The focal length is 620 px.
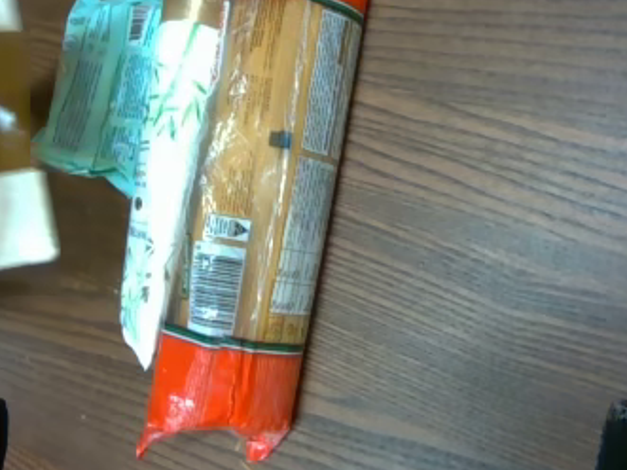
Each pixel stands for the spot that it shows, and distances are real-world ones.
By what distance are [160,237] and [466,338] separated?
16.6 cm

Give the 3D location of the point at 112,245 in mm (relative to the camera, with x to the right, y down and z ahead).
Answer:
(-131, 6, 397)

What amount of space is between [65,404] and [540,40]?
1.179 feet

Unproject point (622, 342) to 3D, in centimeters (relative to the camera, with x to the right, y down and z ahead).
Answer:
(14.0, 4.8, 28.4)

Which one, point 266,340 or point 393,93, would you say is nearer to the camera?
point 266,340

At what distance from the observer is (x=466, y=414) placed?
12.11 inches

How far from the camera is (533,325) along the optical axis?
0.299 meters

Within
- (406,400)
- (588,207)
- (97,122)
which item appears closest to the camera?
(588,207)

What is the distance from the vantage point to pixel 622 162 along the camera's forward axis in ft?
0.949

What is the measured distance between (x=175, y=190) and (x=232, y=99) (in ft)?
0.191

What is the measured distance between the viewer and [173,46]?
13.05 inches

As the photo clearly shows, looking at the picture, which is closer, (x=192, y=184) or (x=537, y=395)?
(x=537, y=395)

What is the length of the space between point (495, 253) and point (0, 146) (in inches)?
9.52

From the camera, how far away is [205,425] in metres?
0.300

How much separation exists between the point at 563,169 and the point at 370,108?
10.5 centimetres

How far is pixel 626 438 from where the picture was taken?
0.090 meters

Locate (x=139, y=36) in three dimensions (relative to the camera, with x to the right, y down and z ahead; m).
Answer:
(-0.108, -0.123, 0.373)

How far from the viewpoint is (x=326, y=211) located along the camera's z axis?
1.096 feet

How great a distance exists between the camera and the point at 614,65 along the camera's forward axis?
0.963ft

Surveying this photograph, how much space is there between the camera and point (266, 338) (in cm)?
31.0

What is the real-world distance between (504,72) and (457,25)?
37 millimetres

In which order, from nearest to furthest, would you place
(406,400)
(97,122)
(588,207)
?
1. (588,207)
2. (406,400)
3. (97,122)

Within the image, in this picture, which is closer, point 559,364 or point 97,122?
point 559,364
